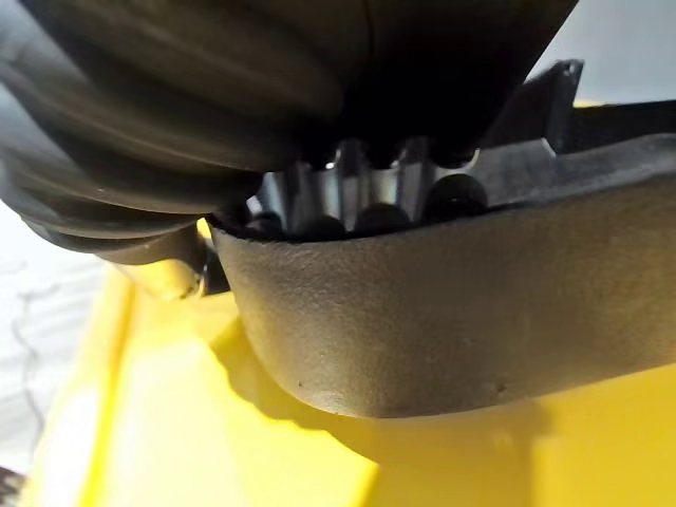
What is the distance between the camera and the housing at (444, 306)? 2 in.
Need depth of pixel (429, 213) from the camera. 3 in.
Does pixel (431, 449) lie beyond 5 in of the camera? No.
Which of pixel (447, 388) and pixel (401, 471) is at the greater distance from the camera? Pixel (401, 471).
